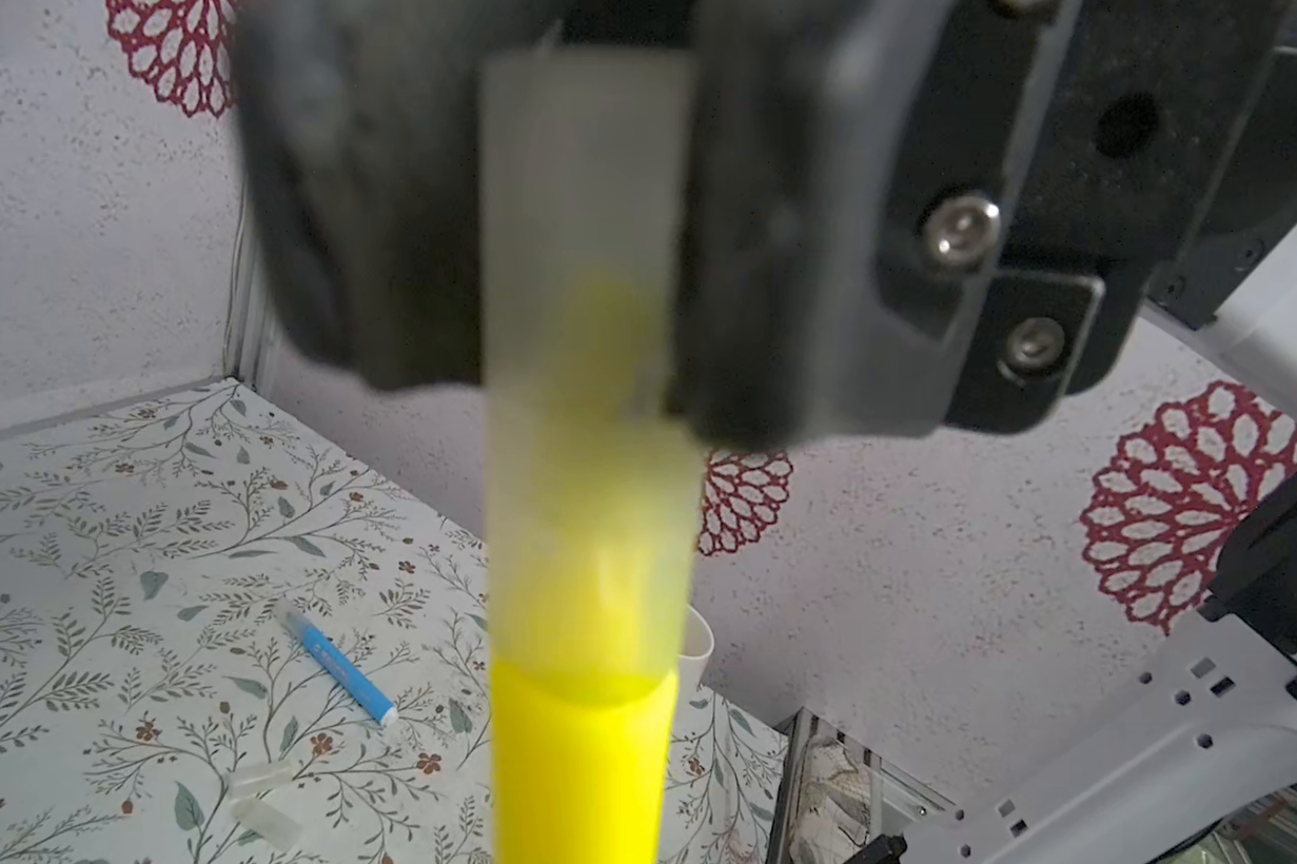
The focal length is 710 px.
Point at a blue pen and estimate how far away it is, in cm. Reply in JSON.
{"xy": [345, 668], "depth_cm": 52.5}
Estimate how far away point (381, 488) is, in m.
0.737
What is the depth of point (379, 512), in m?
0.703
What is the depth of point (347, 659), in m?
0.532
